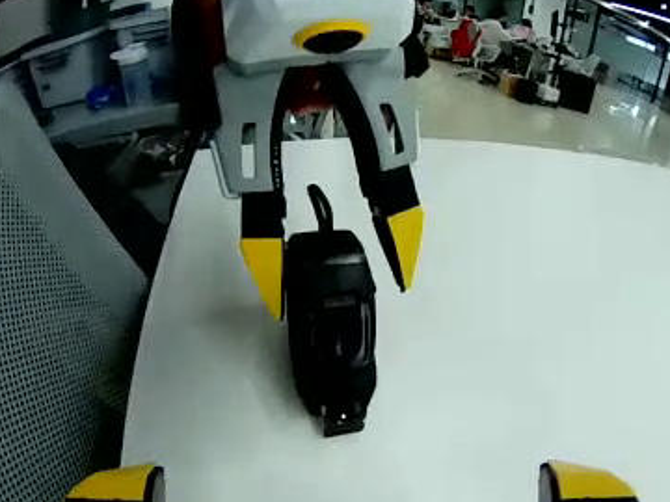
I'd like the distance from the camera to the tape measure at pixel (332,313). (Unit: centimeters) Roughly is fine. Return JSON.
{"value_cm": 19}
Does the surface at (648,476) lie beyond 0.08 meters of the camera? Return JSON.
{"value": true}
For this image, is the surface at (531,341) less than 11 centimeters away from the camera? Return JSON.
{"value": false}
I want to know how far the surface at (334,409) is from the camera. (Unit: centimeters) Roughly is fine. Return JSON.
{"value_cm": 20}
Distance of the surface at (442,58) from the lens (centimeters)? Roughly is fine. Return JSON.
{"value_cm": 473}
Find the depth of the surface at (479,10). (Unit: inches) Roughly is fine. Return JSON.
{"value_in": 193}
